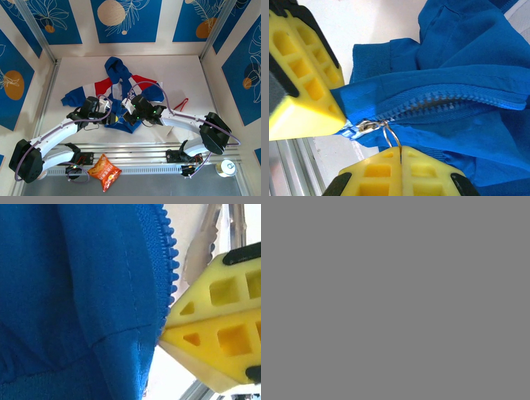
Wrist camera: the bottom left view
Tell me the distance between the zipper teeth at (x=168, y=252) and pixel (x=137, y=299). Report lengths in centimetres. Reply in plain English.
They're about 2.5 centimetres apart.

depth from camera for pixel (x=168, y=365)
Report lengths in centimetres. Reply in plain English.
Maybe 28.4 centimetres.

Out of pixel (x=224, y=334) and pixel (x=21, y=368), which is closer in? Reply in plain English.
Pixel (x=224, y=334) is closer.

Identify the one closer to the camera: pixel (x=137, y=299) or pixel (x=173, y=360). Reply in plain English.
Pixel (x=137, y=299) is closest.

